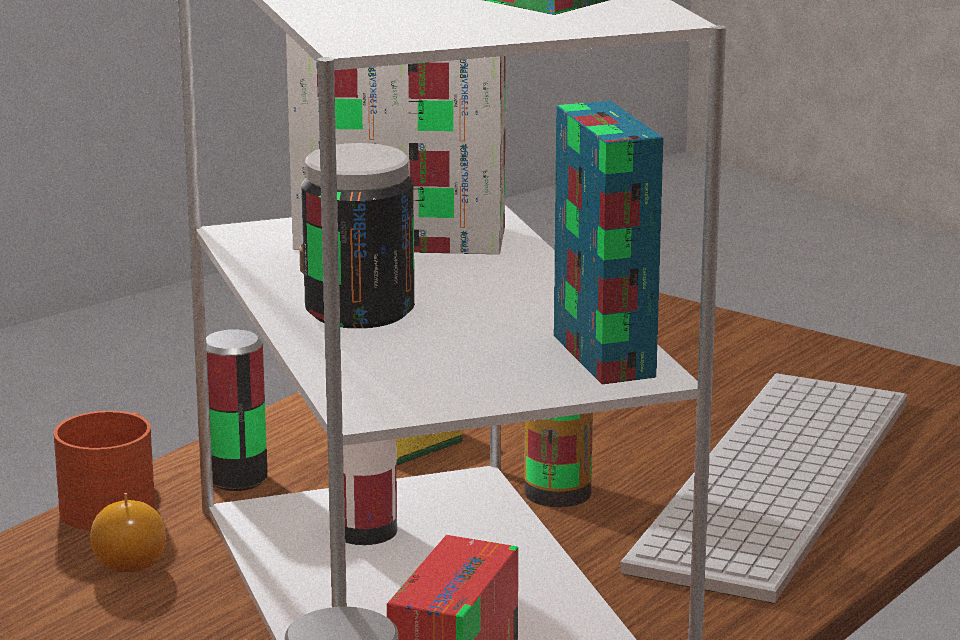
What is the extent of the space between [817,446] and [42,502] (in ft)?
6.997

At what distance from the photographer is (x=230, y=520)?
1.949m

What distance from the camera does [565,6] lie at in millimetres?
1515

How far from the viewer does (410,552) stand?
1.893 meters

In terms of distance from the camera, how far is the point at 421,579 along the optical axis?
1674 mm

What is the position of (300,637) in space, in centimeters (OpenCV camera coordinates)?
(-11.5, 20.3, 148.1)

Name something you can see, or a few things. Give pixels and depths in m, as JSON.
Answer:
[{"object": "box", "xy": [607, 240], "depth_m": 1.538}, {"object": "mug", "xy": [102, 464], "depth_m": 1.925}]

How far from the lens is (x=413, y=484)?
2015 millimetres

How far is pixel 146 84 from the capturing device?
4742mm

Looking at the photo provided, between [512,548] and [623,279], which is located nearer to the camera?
[623,279]

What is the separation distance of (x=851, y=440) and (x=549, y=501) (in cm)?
29.3

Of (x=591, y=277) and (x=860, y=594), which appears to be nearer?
(x=591, y=277)

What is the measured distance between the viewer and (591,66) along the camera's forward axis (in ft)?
18.173

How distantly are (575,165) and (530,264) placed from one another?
239mm

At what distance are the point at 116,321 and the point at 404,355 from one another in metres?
3.168

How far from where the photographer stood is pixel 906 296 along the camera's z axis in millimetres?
4852

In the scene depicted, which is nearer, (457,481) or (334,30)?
(334,30)

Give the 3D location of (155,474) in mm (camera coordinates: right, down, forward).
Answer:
(-288, 137, 2052)
